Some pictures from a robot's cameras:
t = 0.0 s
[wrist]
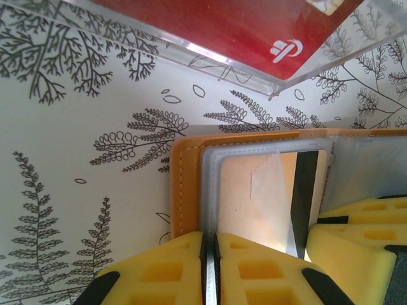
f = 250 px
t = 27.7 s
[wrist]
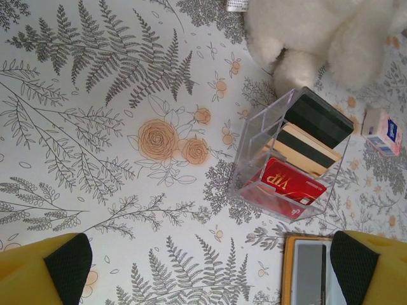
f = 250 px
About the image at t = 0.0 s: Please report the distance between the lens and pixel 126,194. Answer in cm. That's 8.5 centimetres.
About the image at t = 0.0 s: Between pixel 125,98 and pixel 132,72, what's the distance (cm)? Looks like 0.8 centimetres.
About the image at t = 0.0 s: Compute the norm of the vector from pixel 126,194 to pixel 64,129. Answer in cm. Roughly 2.9 centimetres.
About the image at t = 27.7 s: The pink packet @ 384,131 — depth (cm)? It's roughly 39.4 centimetres from the lens.
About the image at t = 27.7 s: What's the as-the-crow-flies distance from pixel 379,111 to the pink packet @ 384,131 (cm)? Best guess: 3.4 centimetres.
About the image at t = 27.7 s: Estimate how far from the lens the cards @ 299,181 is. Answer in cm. Depth: 26.8 centimetres.
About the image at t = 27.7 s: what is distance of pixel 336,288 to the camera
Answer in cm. I'd say 32.7 centimetres.
